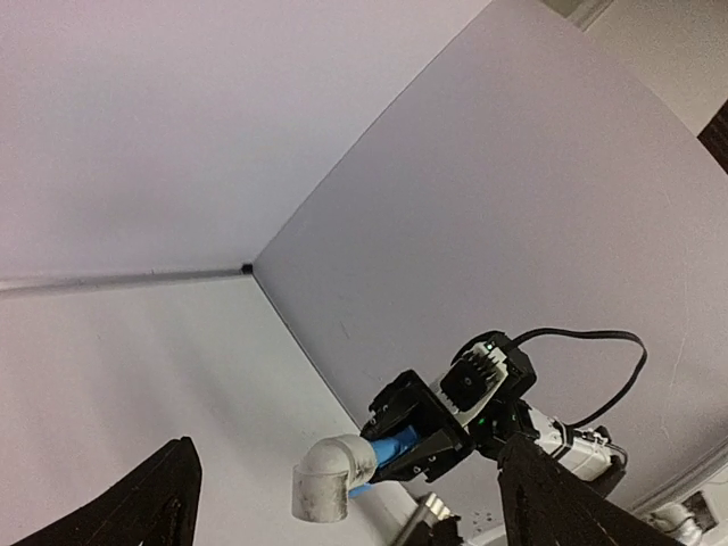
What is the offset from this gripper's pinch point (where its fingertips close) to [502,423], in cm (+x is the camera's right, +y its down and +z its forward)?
(16.0, 12.0, 28.4)

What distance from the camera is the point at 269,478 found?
0.593 metres

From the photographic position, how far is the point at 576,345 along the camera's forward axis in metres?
0.650

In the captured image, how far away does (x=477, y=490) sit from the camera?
2.453 feet

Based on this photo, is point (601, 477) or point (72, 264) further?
point (72, 264)

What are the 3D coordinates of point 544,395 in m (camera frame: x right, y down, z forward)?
(0.378, 0.257, 0.680)

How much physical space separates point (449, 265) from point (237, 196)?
1.510 feet

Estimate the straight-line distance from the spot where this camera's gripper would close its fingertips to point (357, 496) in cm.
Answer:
73.8

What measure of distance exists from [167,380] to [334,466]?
48.2cm

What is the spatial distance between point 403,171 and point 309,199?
0.240 meters

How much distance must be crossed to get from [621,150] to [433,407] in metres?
0.618

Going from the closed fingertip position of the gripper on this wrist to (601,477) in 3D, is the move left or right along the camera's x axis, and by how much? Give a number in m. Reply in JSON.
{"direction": "right", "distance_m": 0.361}

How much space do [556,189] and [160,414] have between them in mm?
796

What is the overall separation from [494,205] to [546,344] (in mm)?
290

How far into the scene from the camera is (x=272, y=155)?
2.422 feet

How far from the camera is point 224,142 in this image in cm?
63.7

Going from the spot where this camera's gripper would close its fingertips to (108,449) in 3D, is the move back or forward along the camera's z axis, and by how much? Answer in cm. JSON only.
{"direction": "forward", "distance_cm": 32.8}

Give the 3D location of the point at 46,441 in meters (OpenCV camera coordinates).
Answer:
(-0.403, 0.229, 0.357)

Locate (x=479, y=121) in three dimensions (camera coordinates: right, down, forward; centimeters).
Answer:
(25.3, -29.4, 72.2)

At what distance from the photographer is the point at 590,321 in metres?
0.636

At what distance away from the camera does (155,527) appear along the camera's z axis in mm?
71

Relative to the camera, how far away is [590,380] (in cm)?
63.6

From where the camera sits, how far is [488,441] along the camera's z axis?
37.8 cm

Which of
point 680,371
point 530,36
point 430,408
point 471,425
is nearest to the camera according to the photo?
point 430,408

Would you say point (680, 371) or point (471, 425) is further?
point (680, 371)

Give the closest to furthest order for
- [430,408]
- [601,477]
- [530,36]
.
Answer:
[430,408], [601,477], [530,36]
